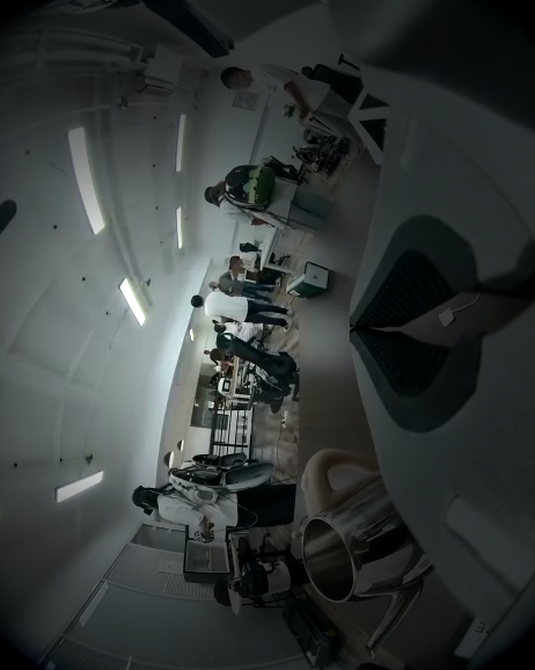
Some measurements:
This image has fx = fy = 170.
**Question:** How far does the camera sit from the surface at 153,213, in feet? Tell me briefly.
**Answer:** Approximately 10.8 feet.

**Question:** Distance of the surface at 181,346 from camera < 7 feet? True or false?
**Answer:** false

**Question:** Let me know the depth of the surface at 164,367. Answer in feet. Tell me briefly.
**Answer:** It's about 12.8 feet away.

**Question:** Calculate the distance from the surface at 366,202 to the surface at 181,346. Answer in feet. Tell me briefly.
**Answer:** Around 15.4 feet.

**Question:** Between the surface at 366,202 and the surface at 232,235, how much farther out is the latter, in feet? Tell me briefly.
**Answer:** About 15.4 feet.

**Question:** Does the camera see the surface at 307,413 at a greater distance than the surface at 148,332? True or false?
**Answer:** false

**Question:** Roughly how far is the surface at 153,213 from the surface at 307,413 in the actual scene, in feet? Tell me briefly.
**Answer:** Straight line: 16.9 feet.

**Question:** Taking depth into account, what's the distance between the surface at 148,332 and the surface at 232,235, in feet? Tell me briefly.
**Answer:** Straight line: 12.6 feet.

